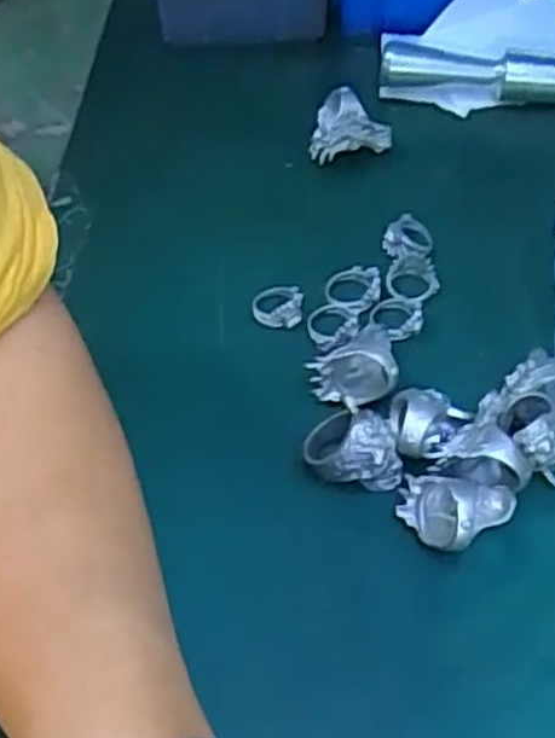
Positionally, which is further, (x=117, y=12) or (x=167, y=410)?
(x=117, y=12)

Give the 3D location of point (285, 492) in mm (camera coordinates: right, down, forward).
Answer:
(3, 47, 306)

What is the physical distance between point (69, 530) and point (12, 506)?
1.7 centimetres

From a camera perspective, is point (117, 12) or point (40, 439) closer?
point (40, 439)

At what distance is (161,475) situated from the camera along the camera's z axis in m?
0.310

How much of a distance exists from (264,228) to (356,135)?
0.064m

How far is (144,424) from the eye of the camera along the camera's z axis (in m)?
0.325

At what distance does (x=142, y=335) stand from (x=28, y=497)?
0.138 metres

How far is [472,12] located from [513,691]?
0.352 metres

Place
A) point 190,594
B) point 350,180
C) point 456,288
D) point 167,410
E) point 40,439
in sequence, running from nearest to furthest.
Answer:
1. point 40,439
2. point 190,594
3. point 167,410
4. point 456,288
5. point 350,180

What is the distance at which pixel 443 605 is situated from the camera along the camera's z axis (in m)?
0.280

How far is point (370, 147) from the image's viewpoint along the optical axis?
42.5 cm

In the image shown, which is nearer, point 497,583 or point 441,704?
point 441,704

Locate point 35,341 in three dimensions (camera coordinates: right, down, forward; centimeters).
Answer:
(-7.6, -0.8, 26.2)

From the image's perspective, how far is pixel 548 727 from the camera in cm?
25.6

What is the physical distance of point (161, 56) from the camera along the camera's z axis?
19.04 inches

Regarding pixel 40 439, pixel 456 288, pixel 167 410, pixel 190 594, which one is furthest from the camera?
pixel 456 288

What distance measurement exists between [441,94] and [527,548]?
0.844ft

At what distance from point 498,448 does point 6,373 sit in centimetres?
16.4

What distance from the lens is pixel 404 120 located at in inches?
17.99

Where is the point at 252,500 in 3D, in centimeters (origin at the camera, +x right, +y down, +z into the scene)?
(-0.9, 4.9, 30.1)

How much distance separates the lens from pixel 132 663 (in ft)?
0.659

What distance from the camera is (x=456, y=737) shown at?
0.825ft
